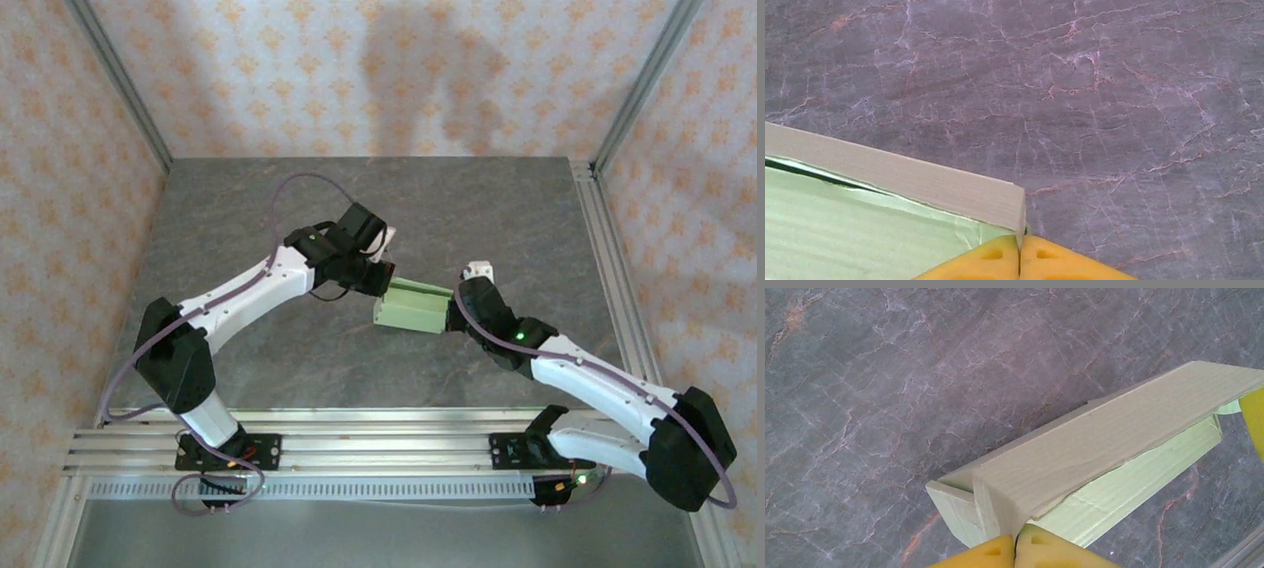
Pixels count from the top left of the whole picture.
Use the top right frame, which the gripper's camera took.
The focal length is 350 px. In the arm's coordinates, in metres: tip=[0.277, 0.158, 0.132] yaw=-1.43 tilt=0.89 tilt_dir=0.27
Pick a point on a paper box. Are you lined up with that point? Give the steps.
Paper box: pixel (836, 212)
Where the gripper would land if it went straight down: (1051, 268)
Error right in the image ≈ -0.061 m
Error up in the image ≈ 0.013 m
Image right, in the arm's axes = (cos(yaw), sin(yaw)) = (cos(-1.43), sin(-1.43)) = (0.140, -0.990)
Image up, in the arm's axes = (-sin(yaw), cos(yaw)) = (0.990, 0.140)
Move = error right * image right + error up * image up = -0.061 * (0.140, -0.990) + 0.013 * (0.990, 0.140) = (0.004, 0.062) m
New position = tip + move = (0.277, 0.158) + (0.004, 0.062) = (0.281, 0.220) m
Distance to move = sqrt(0.004^2 + 0.062^2) = 0.062 m
Lined up (within 0.02 m)? 0.062 >= 0.02, so no
